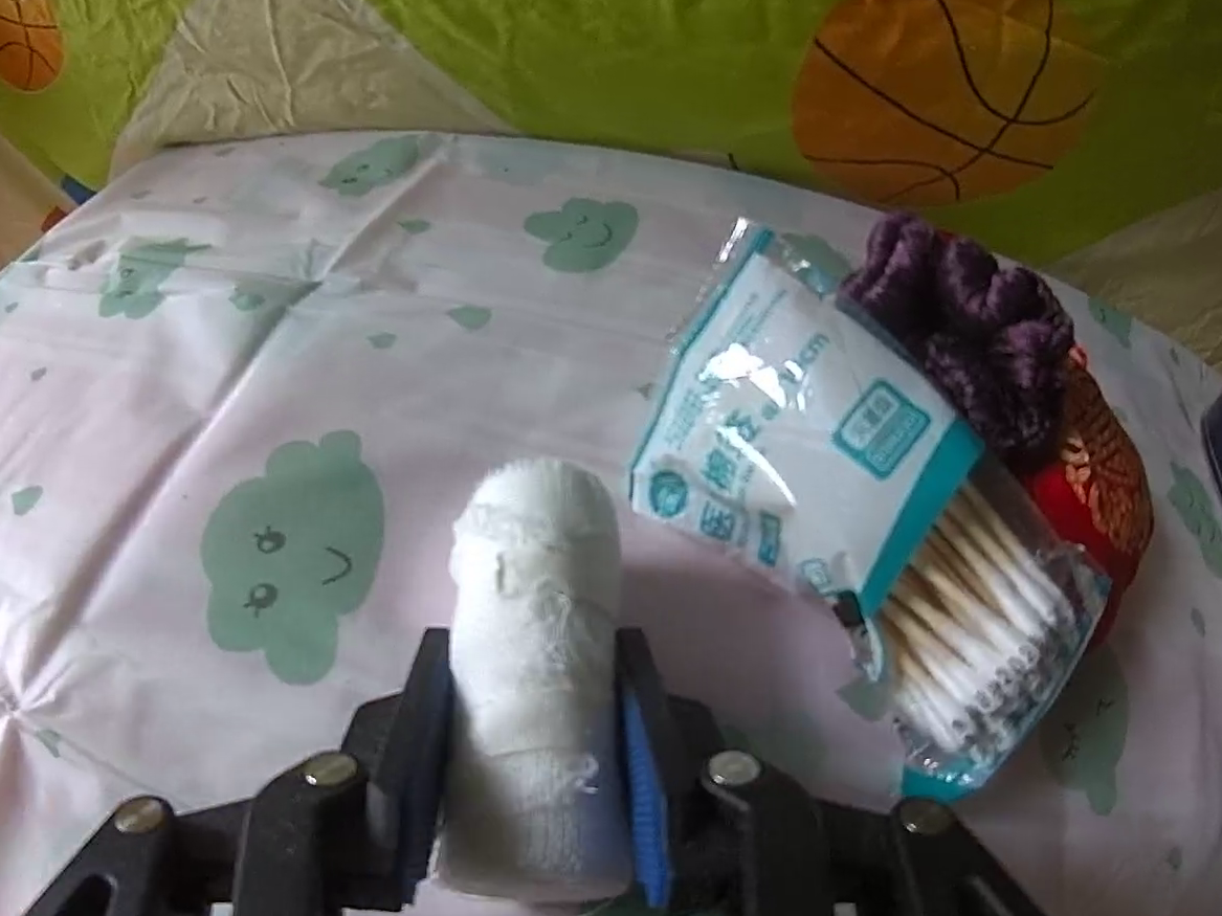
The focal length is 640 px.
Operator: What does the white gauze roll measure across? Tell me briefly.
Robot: The true width of the white gauze roll is 2.6 cm.
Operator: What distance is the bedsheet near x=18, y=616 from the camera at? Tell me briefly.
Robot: The range from the camera to the bedsheet near x=18, y=616 is 12.5 cm.
